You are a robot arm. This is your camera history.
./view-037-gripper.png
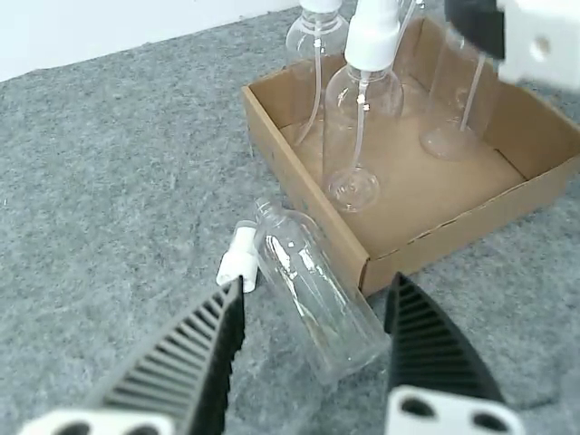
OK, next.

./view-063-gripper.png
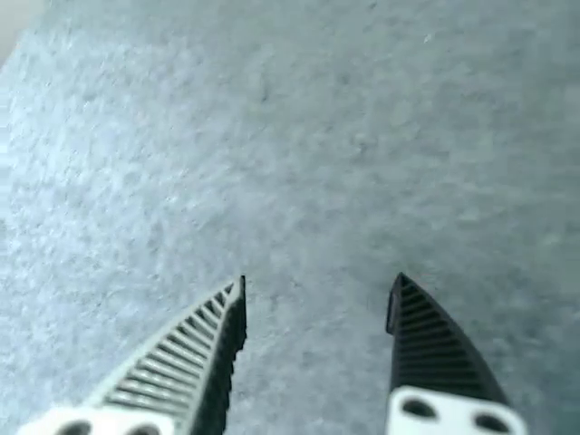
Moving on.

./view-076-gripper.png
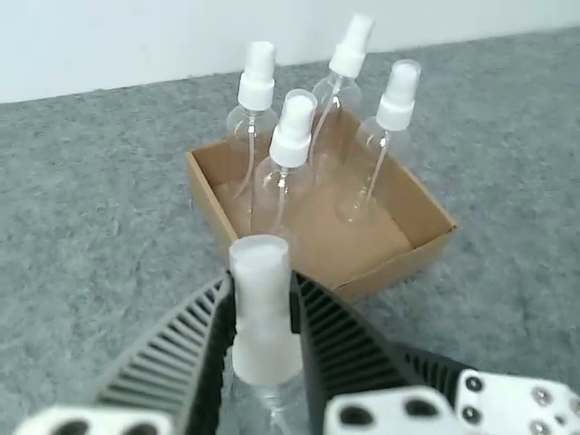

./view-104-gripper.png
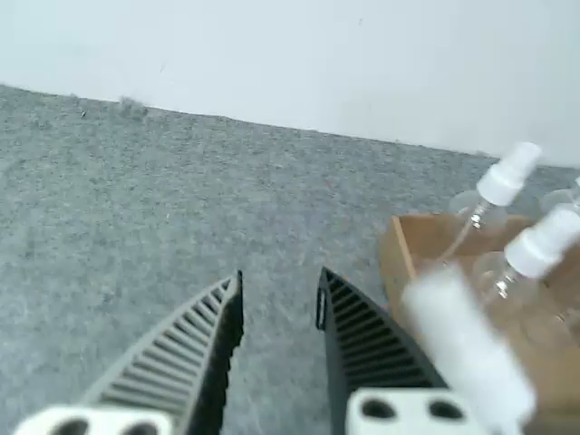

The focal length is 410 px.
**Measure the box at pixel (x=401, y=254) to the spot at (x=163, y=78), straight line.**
13.1 inches.

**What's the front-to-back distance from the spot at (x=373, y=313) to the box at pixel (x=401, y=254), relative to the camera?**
8.1 inches.

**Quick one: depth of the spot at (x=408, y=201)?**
15.9 inches.

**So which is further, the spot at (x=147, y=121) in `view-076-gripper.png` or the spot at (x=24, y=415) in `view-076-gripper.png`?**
The spot at (x=147, y=121) in `view-076-gripper.png`.

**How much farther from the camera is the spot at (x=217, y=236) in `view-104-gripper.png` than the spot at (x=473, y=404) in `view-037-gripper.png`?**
11.4 inches.

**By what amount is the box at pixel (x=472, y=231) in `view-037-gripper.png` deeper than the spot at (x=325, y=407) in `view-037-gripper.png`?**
1.5 inches.

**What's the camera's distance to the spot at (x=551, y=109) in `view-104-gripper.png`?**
17.4 inches.

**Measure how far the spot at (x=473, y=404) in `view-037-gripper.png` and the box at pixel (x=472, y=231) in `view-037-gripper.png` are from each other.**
7.5 inches.

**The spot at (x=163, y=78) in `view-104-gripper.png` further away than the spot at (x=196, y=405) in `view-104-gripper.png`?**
Yes.

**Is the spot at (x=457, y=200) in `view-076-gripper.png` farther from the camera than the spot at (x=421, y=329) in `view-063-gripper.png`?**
Yes.

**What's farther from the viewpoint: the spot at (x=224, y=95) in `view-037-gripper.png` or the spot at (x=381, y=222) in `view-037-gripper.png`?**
The spot at (x=224, y=95) in `view-037-gripper.png`.

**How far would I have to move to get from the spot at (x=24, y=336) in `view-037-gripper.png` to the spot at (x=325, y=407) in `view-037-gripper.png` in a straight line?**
7.2 inches.

